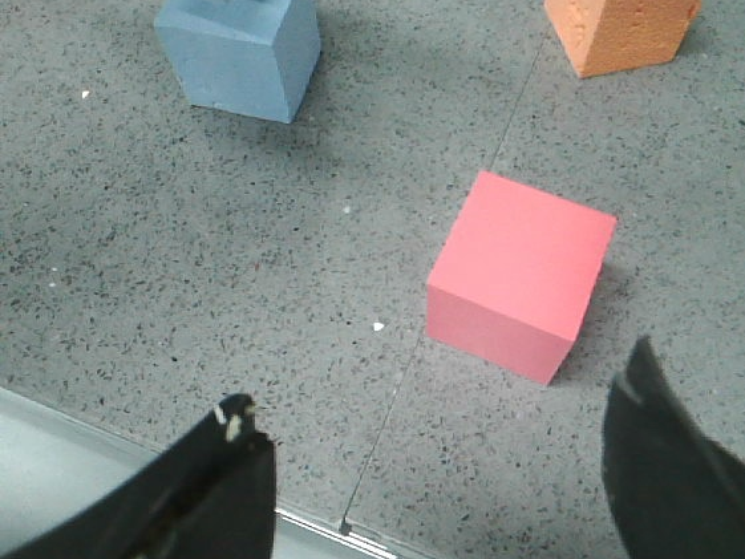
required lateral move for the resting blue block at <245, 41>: left
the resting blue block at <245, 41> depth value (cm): 32
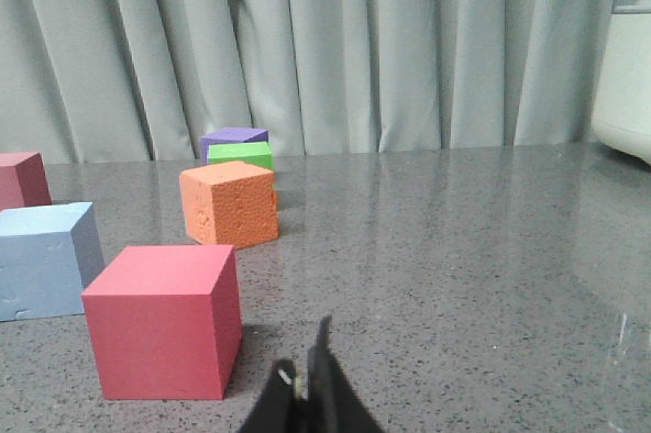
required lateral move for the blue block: left
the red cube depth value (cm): 25
